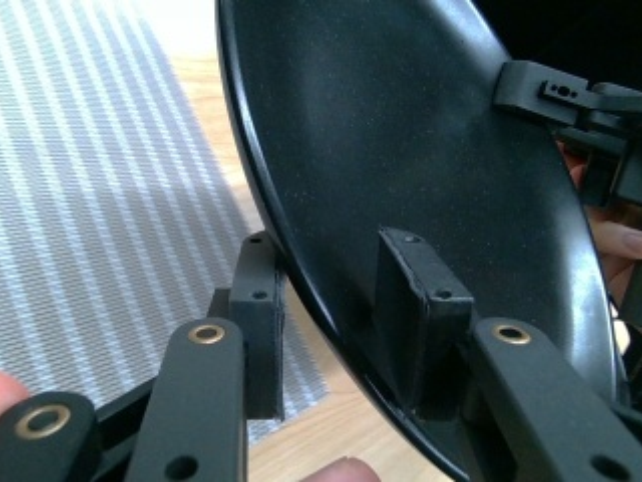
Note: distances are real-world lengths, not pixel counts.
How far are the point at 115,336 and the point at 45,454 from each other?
128 mm

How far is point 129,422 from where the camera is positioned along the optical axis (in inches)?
2.51

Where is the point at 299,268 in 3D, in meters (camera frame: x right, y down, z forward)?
(-0.004, 0.005, 0.088)

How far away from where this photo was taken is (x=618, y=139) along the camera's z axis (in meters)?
0.248

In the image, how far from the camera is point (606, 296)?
21.7 centimetres

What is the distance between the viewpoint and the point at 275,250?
0.092 metres

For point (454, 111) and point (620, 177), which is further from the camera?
point (620, 177)

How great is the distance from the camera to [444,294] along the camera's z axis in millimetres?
78

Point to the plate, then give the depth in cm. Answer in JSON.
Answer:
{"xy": [410, 151], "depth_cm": 18.6}

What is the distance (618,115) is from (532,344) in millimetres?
205

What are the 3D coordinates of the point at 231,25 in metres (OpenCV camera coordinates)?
(-0.019, -0.046, 0.092)

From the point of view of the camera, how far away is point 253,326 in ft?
0.248

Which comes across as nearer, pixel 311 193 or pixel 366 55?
pixel 311 193

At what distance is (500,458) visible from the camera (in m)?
0.068

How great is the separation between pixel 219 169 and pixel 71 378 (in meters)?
0.133

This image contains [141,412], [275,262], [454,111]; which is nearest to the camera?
[141,412]

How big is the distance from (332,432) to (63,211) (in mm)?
158

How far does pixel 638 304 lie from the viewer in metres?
0.252
